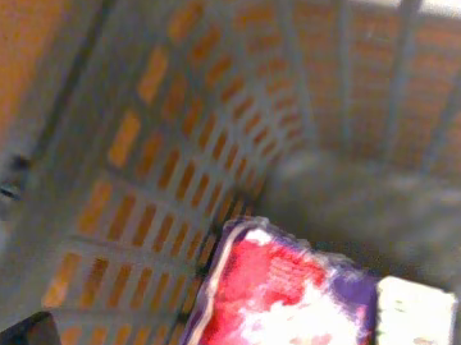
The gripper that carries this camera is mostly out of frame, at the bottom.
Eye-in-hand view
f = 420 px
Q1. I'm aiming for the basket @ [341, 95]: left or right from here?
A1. right

